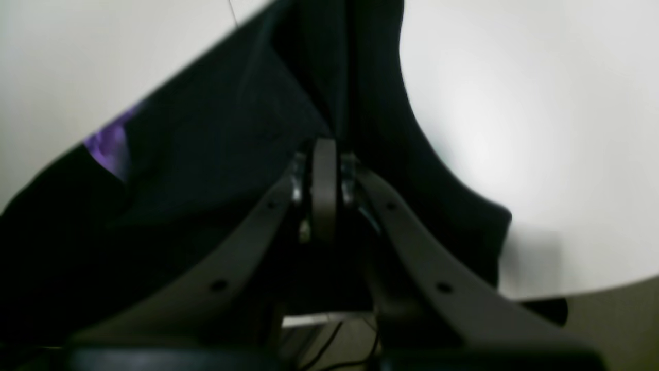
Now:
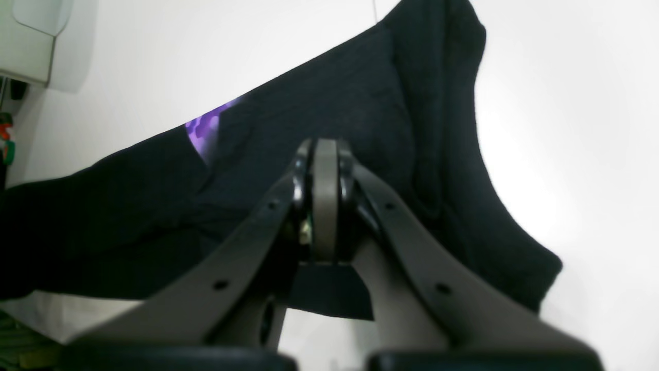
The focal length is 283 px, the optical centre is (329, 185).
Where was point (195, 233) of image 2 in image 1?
[86, 200]
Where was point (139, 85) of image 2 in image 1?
out of view
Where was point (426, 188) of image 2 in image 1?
[282, 91]
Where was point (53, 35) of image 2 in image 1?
out of view
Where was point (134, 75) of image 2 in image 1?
out of view
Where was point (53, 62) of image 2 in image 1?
out of view
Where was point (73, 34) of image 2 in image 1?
out of view
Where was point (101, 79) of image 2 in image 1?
out of view
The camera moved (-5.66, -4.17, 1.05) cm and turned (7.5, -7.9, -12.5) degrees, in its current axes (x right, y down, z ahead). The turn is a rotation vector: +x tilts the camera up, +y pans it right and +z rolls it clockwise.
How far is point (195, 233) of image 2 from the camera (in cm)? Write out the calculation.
Match in image 1: (86, 200)
Lens distortion: small
With the camera's turn undone = (86, 200) rotated by (-7.5, 7.9, 12.5) degrees = (144, 190)
Disparity in x = 144 − 195 = -51 px
Pixels from centre = 144 − 329 = -185 px
Depth = (focal length × move right − pixels from centre × move ahead) / disparity = (283 × (-5.66) − (-185) × 1.05) / (-51) = (-1601.78 − (-194.25)) / (-51) = -1407.53 / (-51) = 27.6 cm
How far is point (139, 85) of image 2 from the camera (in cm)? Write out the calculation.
Match in image 1: out of view, so can't triangulate
Estimated depth ≈ 36.5 cm
